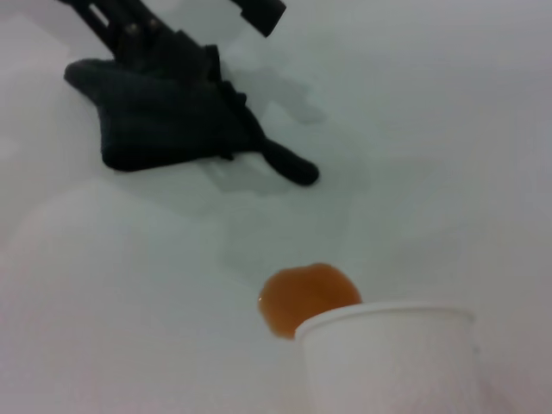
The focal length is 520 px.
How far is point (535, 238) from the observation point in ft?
0.922

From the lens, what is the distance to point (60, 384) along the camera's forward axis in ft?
0.799

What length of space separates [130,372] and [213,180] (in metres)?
0.115

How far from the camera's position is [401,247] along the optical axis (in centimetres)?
27.9

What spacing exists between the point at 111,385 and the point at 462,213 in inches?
7.91

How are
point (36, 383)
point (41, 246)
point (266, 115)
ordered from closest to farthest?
point (36, 383) → point (41, 246) → point (266, 115)

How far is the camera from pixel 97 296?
268mm

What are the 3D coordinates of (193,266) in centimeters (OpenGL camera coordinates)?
(-4.6, -3.1, -27.5)

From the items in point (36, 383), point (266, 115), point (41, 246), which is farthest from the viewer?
point (266, 115)

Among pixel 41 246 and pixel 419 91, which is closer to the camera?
pixel 41 246

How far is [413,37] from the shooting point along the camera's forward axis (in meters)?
0.372

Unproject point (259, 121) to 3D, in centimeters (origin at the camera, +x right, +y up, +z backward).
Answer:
(-1.4, 5.6, -33.2)

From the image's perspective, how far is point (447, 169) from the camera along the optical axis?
30.8 centimetres

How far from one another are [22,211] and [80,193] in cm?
3.3

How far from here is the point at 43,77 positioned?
360 millimetres

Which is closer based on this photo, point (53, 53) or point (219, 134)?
point (219, 134)

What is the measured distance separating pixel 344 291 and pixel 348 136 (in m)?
0.106

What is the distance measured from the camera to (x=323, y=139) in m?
0.322

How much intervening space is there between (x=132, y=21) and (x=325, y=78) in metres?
0.171

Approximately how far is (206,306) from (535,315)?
16.1 cm

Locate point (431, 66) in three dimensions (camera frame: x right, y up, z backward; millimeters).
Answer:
(101, 96, -355)

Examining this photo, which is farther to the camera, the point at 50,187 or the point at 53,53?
the point at 53,53

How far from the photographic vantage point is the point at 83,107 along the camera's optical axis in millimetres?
344
